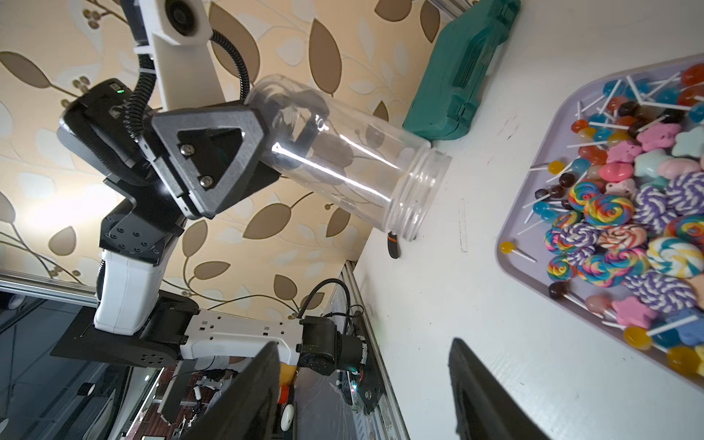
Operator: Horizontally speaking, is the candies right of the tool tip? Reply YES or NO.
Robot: YES.
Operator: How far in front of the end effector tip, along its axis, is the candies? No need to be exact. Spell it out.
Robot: Twelve centimetres.
